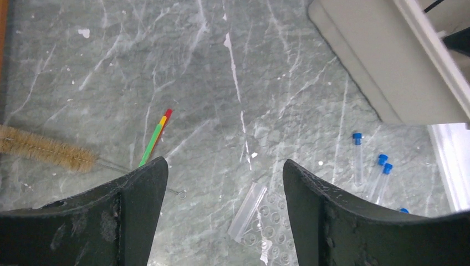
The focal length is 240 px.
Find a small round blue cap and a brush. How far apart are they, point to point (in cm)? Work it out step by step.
Small round blue cap: at (387, 167), depth ≈ 40.1 cm
Brush: at (25, 144), depth ≈ 23.6 cm
Difference across the image ≈ 47.1 cm
Depth difference = 40.1 − 23.6 = 16.5 cm
Straight-line distance = √(difference across the image² + depth difference²) = √(47.1² + 16.5²) = 49.9 cm
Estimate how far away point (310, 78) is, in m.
0.38
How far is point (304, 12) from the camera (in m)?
0.39
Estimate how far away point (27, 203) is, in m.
0.25
